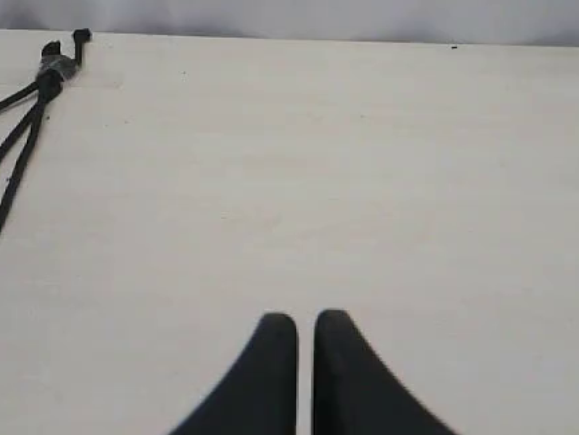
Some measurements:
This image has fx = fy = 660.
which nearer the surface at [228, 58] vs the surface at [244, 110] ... the surface at [244, 110]
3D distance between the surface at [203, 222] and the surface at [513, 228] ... 0.211 m
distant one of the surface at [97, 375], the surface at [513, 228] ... the surface at [513, 228]
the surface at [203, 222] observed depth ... 0.448 m
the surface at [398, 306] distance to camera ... 0.388 m
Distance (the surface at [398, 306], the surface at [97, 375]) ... 0.172 m
